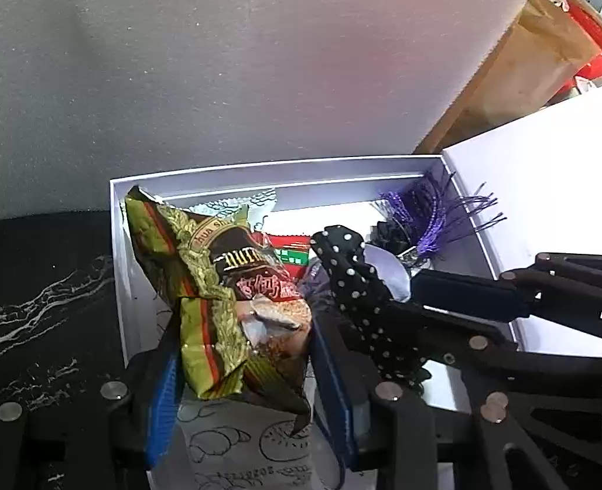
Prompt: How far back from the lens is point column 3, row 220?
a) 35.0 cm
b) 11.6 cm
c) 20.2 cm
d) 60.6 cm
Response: c) 20.2 cm

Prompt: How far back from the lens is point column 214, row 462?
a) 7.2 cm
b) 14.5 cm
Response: b) 14.5 cm

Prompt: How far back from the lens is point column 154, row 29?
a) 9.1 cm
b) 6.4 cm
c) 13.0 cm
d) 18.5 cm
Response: c) 13.0 cm

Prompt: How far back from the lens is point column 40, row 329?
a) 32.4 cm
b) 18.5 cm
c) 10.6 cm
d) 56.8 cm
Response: b) 18.5 cm

